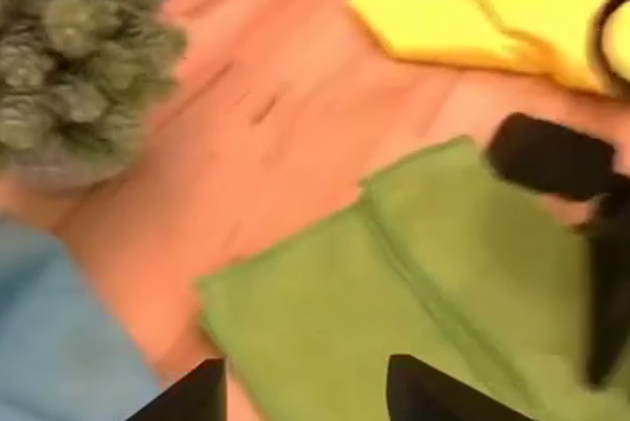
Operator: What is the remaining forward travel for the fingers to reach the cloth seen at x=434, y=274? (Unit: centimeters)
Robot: The cloth seen at x=434, y=274: 18.4cm.
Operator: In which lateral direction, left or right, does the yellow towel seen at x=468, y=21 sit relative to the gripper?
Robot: Right!
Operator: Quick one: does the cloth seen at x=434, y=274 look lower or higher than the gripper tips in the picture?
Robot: In the picture, the cloth seen at x=434, y=274 appears higher than the gripper tips.
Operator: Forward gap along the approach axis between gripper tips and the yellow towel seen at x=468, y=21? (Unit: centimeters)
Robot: 36.9cm ahead.
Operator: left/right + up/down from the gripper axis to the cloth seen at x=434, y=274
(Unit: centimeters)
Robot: You'd move 8.8cm to the right and 4.0cm down.
